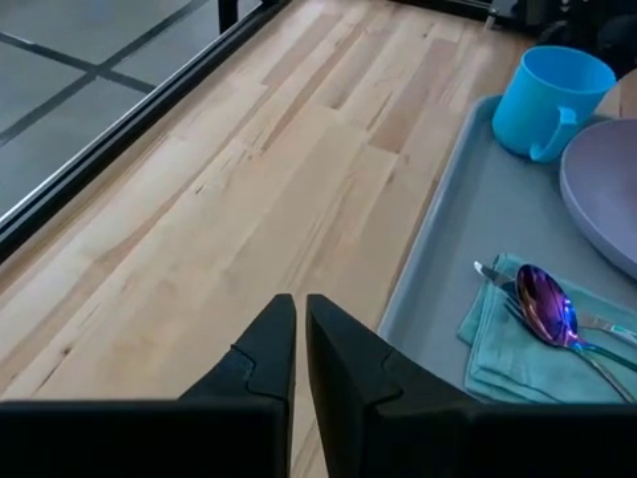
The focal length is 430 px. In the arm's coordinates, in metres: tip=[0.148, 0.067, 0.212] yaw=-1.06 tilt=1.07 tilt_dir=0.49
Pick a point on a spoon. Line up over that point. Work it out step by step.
Spoon: at (540, 299)
Spot straight below the gripper: below the picture
Offset right in the picture ≈ 0.216 m
Offset up in the picture ≈ 0.134 m
Picture right, in the arm's axes = (cos(yaw), sin(yaw)) = (cos(-1.06), sin(-1.06)) = (0.489, -0.872)
Picture up, in the arm's axes = (-sin(yaw), cos(yaw)) = (0.872, 0.489)
Move = offset right * picture right + offset up * picture up = 0.216 * (0.489, -0.872) + 0.134 * (0.872, 0.489) = (0.222, -0.123) m
New position = tip + move = (0.148, 0.067) + (0.222, -0.123) = (0.370, -0.056) m
Distance to move = sqrt(0.222^2 + (-0.123)^2) = 0.254 m
Lined up before moving (within 0.02 m)? 0.254 >= 0.02, so no
